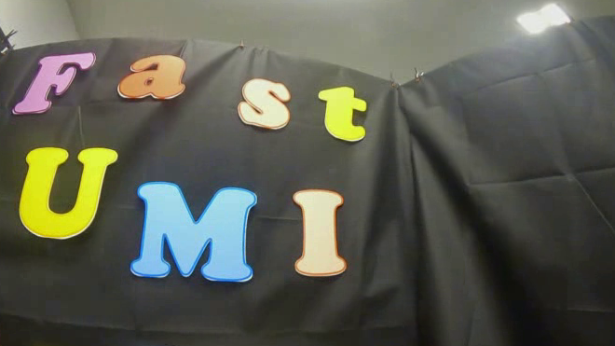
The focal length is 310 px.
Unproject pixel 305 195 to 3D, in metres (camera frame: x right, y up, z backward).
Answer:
(-0.007, -0.074, -0.872)

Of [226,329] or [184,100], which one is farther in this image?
[184,100]

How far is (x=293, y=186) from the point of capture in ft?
2.868

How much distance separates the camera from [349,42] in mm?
1446

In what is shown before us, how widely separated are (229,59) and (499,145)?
956 mm

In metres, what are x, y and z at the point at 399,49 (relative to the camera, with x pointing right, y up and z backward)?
(0.509, 0.806, -1.502)

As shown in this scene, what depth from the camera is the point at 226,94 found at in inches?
36.91

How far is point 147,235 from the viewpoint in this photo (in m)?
0.676

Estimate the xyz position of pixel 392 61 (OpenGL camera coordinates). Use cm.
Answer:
(45.4, 70.3, -147.4)

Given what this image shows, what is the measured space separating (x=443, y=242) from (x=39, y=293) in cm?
119.7

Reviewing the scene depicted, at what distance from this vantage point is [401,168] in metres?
1.040

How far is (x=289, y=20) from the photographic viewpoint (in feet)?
4.609

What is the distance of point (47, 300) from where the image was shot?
501 millimetres

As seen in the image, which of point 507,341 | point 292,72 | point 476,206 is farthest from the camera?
point 292,72

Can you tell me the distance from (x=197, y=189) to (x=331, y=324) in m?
0.568

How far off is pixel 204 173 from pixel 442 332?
0.856 meters

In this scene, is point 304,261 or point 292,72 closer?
point 304,261

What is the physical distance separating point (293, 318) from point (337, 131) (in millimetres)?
696

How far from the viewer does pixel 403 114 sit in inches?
47.36

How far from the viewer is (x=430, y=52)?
1.484m

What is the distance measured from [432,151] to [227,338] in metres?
0.947

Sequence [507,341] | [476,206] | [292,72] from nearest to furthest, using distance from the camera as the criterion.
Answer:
1. [507,341]
2. [476,206]
3. [292,72]

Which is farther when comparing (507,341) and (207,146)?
(207,146)
